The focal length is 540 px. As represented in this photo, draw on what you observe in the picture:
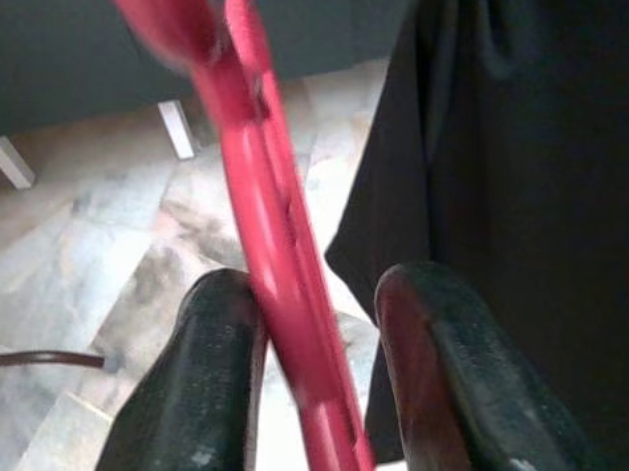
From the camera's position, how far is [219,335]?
0.072 metres

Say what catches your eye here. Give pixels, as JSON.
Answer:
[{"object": "red hanger", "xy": [285, 327]}]

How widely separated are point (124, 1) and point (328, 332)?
0.201 ft

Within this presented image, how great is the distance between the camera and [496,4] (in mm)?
197

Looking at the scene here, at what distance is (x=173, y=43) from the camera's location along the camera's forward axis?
7.7cm

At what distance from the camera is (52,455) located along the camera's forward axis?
831mm

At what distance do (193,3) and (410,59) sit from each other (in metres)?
0.165

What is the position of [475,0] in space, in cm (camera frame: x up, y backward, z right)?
(8.5, -20.2, 5.8)

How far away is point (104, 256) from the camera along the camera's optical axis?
1072 mm

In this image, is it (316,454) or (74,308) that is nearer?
(316,454)

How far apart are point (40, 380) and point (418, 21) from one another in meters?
0.938

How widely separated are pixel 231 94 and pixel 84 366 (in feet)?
3.137

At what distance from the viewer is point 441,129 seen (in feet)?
0.767

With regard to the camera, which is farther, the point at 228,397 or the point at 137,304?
the point at 137,304

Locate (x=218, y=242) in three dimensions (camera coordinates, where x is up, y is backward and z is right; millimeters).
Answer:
(-15, -1060, -191)

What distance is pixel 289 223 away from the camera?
96 millimetres

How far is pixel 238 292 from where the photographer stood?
86mm

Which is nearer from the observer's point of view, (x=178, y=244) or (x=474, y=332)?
(x=474, y=332)
